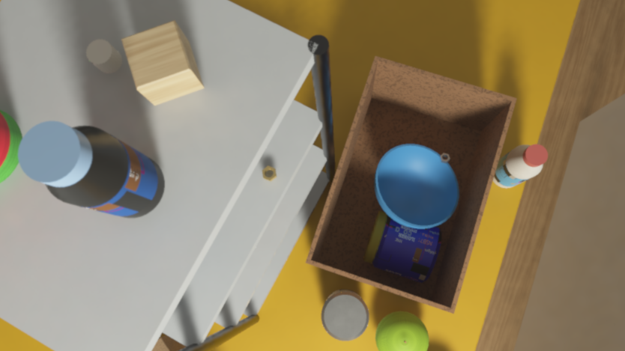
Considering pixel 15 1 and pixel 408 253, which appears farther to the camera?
pixel 408 253

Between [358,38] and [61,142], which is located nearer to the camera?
[61,142]

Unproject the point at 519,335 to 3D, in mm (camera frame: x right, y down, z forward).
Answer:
(573, 443, 1533)

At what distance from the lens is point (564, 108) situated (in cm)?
164.8

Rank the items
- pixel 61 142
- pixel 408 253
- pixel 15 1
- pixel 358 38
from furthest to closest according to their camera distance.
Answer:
pixel 358 38 → pixel 408 253 → pixel 15 1 → pixel 61 142

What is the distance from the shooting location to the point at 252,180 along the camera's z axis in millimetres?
545

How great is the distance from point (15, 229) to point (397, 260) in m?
0.550

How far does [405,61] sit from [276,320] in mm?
481

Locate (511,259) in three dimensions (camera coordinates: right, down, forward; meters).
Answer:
(0.567, 0.239, 1.582)

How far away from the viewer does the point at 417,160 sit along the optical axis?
0.852 m

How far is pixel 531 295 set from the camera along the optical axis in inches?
60.90

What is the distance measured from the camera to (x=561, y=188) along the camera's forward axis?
1.600 m

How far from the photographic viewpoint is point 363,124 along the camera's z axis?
926 millimetres

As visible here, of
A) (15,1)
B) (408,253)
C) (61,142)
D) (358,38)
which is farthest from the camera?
(358,38)

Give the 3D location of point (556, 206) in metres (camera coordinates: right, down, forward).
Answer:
(0.700, 0.090, 1.591)

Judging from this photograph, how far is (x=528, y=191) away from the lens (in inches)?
63.47

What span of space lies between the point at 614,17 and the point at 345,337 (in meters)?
1.462

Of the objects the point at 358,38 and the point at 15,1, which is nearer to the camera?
the point at 15,1

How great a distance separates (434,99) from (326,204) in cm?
25.0

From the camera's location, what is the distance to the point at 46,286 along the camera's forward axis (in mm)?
360

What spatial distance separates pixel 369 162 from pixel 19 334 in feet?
2.075

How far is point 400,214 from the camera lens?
831 mm

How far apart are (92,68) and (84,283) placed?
0.146m
